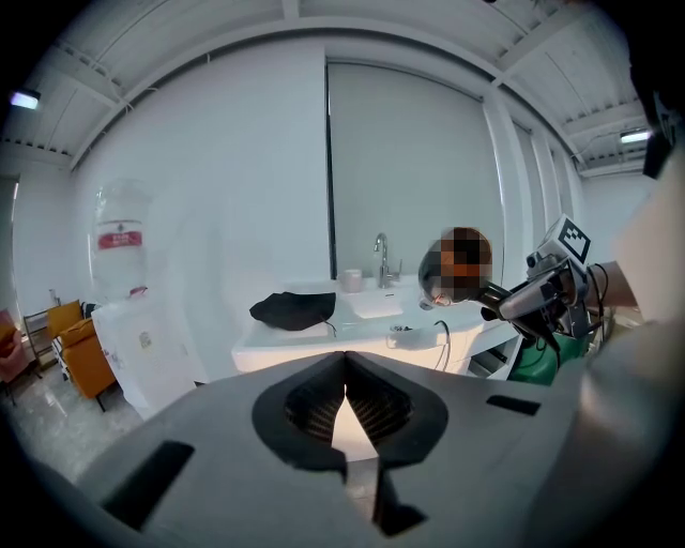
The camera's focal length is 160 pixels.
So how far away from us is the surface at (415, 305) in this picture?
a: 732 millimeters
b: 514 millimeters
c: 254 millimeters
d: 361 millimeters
a
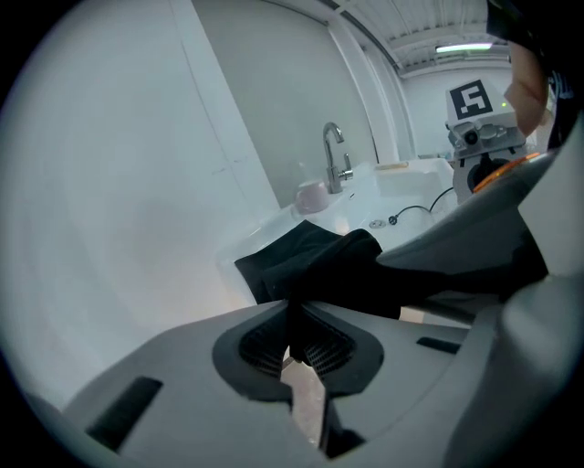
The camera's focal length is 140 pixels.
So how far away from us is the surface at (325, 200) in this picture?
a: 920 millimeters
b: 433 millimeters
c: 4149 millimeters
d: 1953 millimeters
b
